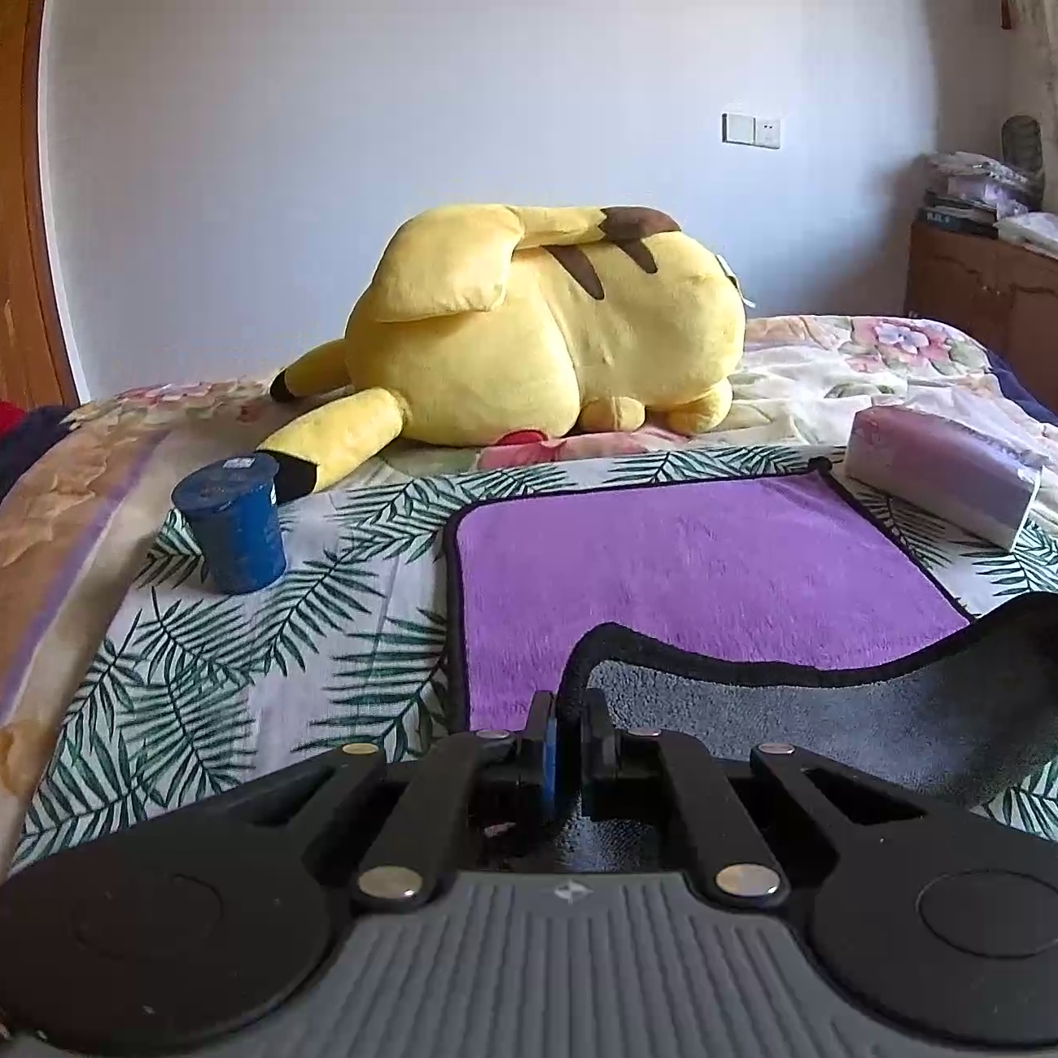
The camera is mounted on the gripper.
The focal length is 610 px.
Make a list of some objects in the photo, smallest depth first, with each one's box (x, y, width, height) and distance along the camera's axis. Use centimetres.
- blue plastic canister: [172, 452, 114, 142], 29.1 cm
- pink tissue pack: [843, 405, 199, 146], 35.8 cm
- yellow Pikachu plush toy: [260, 205, 485, 297], 46.7 cm
- white wall socket: [754, 117, 27, 33], 125.7 cm

